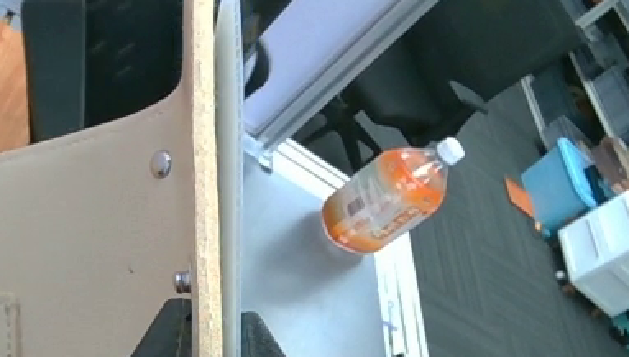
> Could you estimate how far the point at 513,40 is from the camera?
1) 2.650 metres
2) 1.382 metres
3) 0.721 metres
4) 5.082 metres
1
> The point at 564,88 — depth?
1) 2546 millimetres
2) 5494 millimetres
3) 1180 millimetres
2
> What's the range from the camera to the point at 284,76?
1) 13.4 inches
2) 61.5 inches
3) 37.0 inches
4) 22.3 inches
3
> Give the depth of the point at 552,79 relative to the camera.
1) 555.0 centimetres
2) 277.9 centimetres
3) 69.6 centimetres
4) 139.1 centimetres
1
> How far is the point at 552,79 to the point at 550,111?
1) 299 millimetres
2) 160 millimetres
1
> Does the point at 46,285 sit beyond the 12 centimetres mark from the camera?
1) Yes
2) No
1
